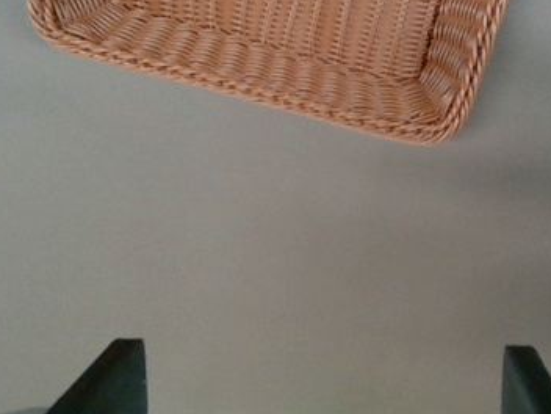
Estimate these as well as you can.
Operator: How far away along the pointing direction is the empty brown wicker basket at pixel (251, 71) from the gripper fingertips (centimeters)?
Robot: 33.5
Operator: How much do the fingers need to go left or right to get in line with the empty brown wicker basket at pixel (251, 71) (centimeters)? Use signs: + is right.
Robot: -8.1
